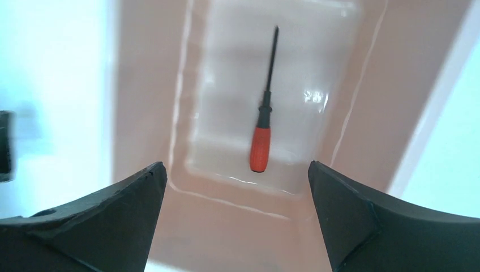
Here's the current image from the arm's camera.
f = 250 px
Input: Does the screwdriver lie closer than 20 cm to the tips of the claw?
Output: yes
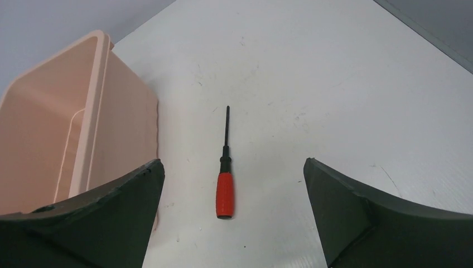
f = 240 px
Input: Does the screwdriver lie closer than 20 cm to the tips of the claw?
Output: yes
